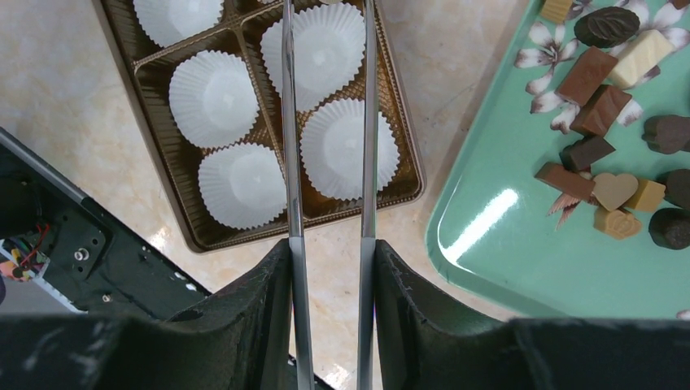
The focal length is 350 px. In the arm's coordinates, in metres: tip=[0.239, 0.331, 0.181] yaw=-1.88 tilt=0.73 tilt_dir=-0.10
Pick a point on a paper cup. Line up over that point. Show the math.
Paper cup: pixel (334, 129)
Spot straight below the gripper: (372, 193)
Offset right in the picture ≈ -0.030 m
Offset up in the picture ≈ 0.054 m
Picture right, in the arm's axes = (cos(yaw), sin(yaw)) = (cos(-1.88), sin(-1.88)) = (-0.304, -0.953)
Picture up, in the arm's axes = (-sin(yaw), cos(yaw)) = (0.953, -0.304)
Move = offset right × picture right + offset up × picture up = -0.030 × (-0.304, -0.953) + 0.054 × (0.953, -0.304) = (0.061, 0.012) m
New position = tip + move = (0.239, 0.331) + (0.061, 0.012) = (0.300, 0.343) m
Length of the move = √(0.061² + 0.012²) = 0.062 m
Lined up before moving (within 0.02 m)? 0.062 ≥ 0.02, so no
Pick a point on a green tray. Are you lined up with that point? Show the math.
Green tray: pixel (564, 272)
Spot straight below the gripper: (372, 193)
Offset right in the picture ≈ 0.161 m
Offset up in the picture ≈ -0.062 m
Picture right, in the arm's axes = (cos(yaw), sin(yaw)) = (cos(-1.88), sin(-1.88)) = (-0.304, -0.953)
Picture up, in the arm's axes = (-sin(yaw), cos(yaw)) = (0.953, -0.304)
Move = offset right × picture right + offset up × picture up = 0.161 × (-0.304, -0.953) + (-0.062) × (0.953, -0.304) = (-0.108, -0.135) m
New position = tip + move = (0.239, 0.331) + (-0.108, -0.135) = (0.131, 0.196) m
Length of the move = √((-0.108)² + (-0.135)²) = 0.173 m
Lined up (within 0.02 m)? 0.173 ≥ 0.02, so no
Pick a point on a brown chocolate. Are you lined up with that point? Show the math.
Brown chocolate: pixel (595, 64)
Spot straight below the gripper: (372, 193)
Offset right in the picture ≈ 0.155 m
Offset up in the picture ≈ 0.099 m
Picture right, in the arm's axes = (cos(yaw), sin(yaw)) = (cos(-1.88), sin(-1.88)) = (-0.304, -0.953)
Picture up, in the arm's axes = (-sin(yaw), cos(yaw)) = (0.953, -0.304)
Move = offset right × picture right + offset up × picture up = 0.155 × (-0.304, -0.953) + 0.099 × (0.953, -0.304) = (0.047, -0.178) m
New position = tip + move = (0.239, 0.331) + (0.047, -0.178) = (0.286, 0.153) m
Length of the move = √(0.047² + (-0.178)²) = 0.184 m
Lined up (within 0.02 m)? 0.184 ≥ 0.02, so no
